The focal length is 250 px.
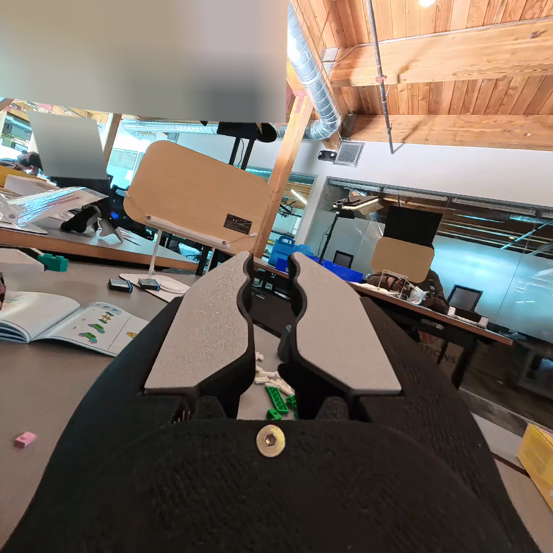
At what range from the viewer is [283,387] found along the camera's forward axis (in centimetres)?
36.7

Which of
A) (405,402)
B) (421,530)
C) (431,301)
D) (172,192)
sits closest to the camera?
(421,530)

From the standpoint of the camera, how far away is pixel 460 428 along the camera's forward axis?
0.057 meters

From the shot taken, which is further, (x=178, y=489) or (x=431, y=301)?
(x=431, y=301)

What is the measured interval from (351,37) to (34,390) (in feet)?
12.719

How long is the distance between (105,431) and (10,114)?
6.097m

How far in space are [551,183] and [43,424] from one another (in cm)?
448.6

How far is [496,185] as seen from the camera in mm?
3116

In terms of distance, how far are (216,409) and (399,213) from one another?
170.3 cm

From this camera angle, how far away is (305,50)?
6.941ft

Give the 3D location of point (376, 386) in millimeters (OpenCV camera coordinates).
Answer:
(26, 28, 65)

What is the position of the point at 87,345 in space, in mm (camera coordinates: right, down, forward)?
(-229, 82, 297)

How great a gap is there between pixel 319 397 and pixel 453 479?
0.032 m

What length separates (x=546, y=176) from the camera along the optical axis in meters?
2.901

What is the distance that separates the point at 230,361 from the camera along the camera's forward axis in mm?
70

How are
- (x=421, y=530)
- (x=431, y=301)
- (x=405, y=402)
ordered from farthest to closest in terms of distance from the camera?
(x=431, y=301), (x=405, y=402), (x=421, y=530)

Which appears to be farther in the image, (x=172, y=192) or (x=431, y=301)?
(x=431, y=301)

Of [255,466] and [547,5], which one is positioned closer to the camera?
[255,466]

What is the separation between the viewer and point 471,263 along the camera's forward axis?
326.8cm

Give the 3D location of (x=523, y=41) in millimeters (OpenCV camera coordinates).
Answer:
(2109, -2015, 2068)

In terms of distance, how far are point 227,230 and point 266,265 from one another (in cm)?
154.2

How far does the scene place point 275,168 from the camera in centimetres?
317.8

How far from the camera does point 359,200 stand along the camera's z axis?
1759mm
